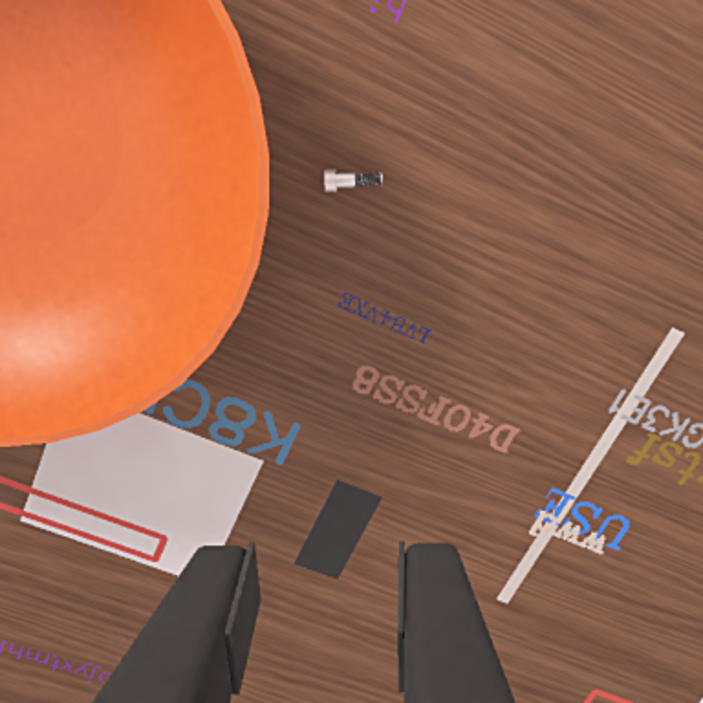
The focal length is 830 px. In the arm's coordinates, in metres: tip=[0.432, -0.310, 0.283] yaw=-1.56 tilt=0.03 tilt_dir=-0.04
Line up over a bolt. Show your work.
Bolt: at (350, 180)
Spot straight below the gripper: (381, 182)
Offset right in the image ~ -0.011 m
Offset up in the image ~ 0.000 m
Image right, in the arm's axes = (cos(yaw), sin(yaw)) = (cos(-1.56), sin(-1.56)) = (0.011, -1.000)
Image up, in the arm's axes = (-sin(yaw), cos(yaw)) = (1.000, 0.011)
Move = offset right * image right + offset up * image up = -0.011 * (0.011, -1.000) + 0.000 * (1.000, 0.011) = (0.000, 0.011) m
New position = tip + move = (0.432, -0.310) + (0.000, 0.011) = (0.432, -0.299) m
Distance to move = sqrt(0.000**2 + 0.011**2) = 0.011 m
Already lined up (within 0.02 m)? 0.011 < 0.02, so yes
